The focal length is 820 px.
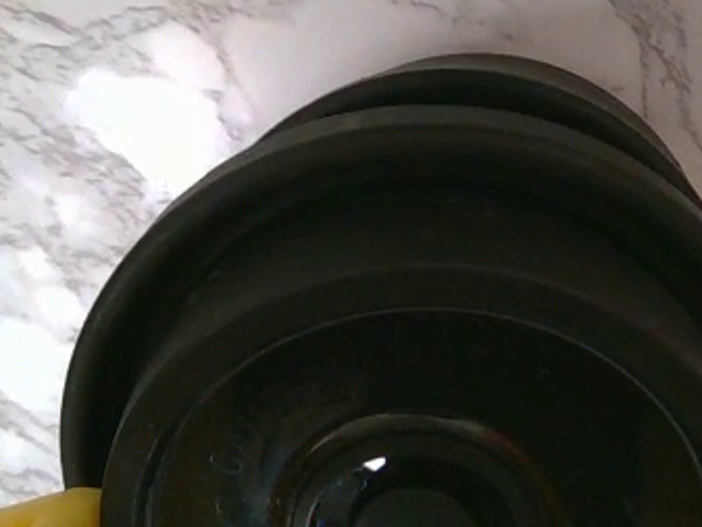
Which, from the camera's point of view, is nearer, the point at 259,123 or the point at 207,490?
the point at 207,490

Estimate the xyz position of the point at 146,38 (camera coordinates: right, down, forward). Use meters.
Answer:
(-0.040, -0.045, 0.165)

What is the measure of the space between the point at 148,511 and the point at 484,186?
5.0cm

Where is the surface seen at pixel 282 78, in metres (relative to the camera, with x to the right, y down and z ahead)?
(-0.013, -0.036, 0.160)

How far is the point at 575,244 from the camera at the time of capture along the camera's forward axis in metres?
0.081

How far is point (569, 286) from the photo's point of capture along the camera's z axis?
74 mm

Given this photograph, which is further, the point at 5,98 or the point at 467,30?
the point at 5,98

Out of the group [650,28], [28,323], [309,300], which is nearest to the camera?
[309,300]

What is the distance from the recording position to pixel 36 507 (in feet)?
0.296

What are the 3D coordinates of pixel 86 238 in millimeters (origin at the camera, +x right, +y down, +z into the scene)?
(-57, -6, 183)

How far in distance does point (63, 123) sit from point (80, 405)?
3.64 inches

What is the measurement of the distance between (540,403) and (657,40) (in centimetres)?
8.7

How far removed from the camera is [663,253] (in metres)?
0.086

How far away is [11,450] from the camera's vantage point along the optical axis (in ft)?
0.677

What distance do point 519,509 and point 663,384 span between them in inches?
0.75

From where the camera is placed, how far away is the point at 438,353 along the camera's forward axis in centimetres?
8.0

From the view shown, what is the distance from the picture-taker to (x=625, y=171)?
8.3 centimetres

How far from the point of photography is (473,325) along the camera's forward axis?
0.257 ft

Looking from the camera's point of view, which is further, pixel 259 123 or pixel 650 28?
pixel 259 123

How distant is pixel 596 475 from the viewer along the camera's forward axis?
0.083m

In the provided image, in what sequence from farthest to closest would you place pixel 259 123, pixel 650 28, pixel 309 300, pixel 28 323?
1. pixel 28 323
2. pixel 259 123
3. pixel 650 28
4. pixel 309 300
